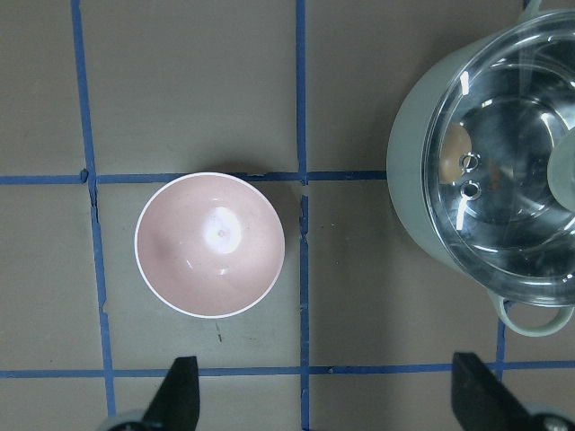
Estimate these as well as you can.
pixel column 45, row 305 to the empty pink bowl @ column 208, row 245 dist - 8.3 inches
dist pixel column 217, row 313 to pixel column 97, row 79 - 11.1 inches
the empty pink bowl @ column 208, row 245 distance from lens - 18.5 inches
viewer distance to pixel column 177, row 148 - 18.2 inches
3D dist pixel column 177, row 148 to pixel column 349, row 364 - 12.8 inches
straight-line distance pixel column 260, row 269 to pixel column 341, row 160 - 6.0 inches
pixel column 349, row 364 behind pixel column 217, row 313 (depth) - 3.4 inches
